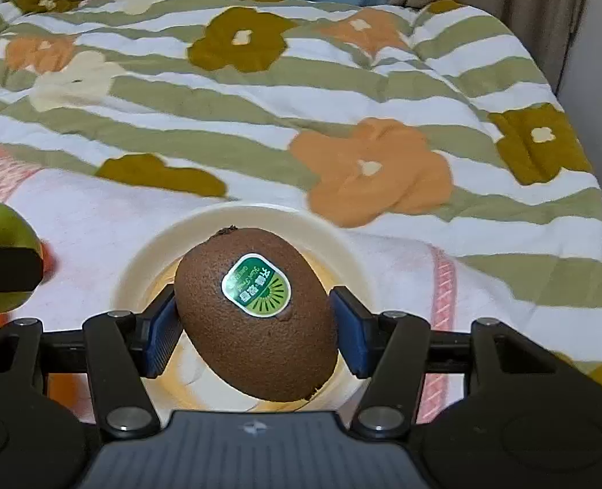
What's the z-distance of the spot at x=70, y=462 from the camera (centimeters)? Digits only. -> 4.5
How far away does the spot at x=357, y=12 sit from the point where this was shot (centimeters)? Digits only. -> 104.3
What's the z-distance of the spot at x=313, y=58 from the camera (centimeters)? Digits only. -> 80.9
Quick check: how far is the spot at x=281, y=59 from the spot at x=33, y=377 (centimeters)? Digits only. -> 85.9
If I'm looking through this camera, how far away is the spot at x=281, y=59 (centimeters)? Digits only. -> 82.2
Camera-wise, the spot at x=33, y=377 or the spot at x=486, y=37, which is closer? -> spot at x=33, y=377
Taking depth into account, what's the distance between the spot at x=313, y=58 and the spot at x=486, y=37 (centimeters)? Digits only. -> 44.0
